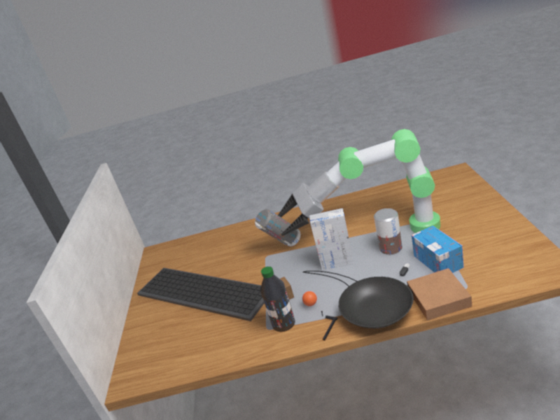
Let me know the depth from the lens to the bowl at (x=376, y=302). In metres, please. 1.28 m.
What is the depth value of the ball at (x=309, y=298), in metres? 1.31 m.
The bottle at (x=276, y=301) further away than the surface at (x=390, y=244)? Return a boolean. False
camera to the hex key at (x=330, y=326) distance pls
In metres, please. 1.24 m.
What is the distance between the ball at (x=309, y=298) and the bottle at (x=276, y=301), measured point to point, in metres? 0.12 m.
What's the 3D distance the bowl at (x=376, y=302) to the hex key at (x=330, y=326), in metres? 0.14 m.
